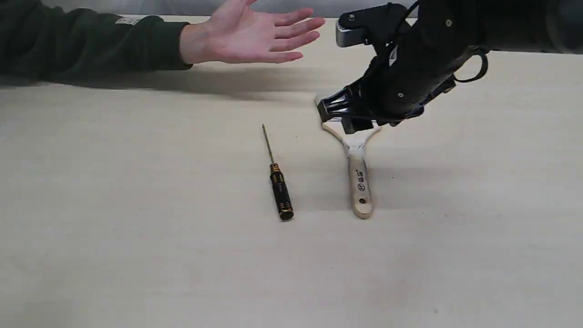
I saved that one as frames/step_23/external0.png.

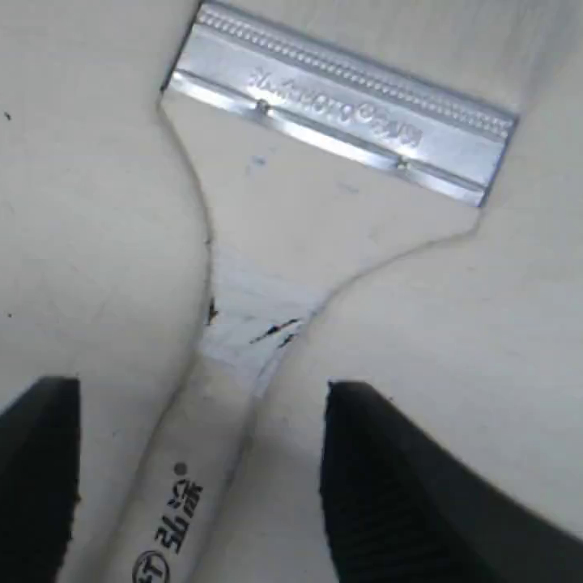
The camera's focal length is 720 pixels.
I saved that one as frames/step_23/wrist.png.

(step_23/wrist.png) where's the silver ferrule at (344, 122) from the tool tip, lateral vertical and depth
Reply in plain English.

3.9 cm to the right, 3.4 cm up and 10.0 cm forward in the gripper frame.

